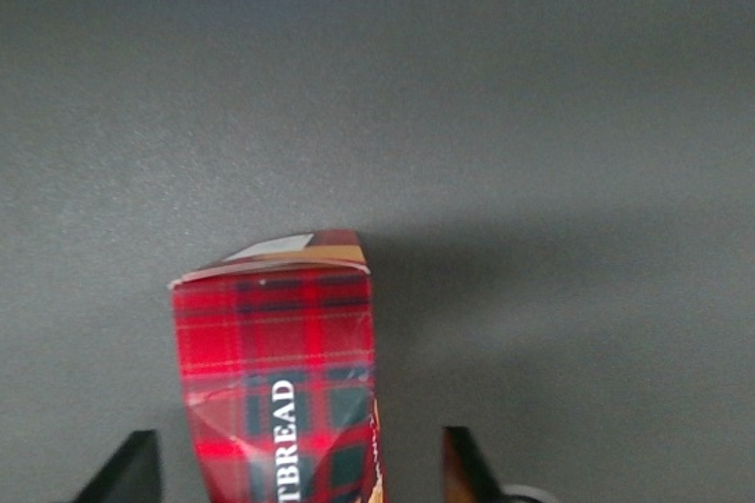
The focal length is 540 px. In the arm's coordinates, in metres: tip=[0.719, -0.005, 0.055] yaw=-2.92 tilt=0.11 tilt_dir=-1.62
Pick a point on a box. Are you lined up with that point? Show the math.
Box: pixel (285, 409)
Where the gripper would land: (296, 435)
Error right in the picture ≈ -0.001 m
Error up in the picture ≈ 0.025 m
Picture right, in the arm's axes = (cos(yaw), sin(yaw)) = (cos(-2.92), sin(-2.92)) = (-0.976, -0.220)
Picture up, in the arm's axes = (-sin(yaw), cos(yaw)) = (0.220, -0.976)
Move = error right · picture right + error up · picture up = -0.001 · (-0.976, -0.220) + 0.025 · (0.220, -0.976) = (0.006, -0.024) m
Goal = tip + move = (0.719, -0.005) + (0.006, -0.024) = (0.725, -0.029) m
Distance to move = √(0.006² + (-0.024)²) = 0.025 m
Lined up (within 0.02 m)? 0.025 ≥ 0.02, so no
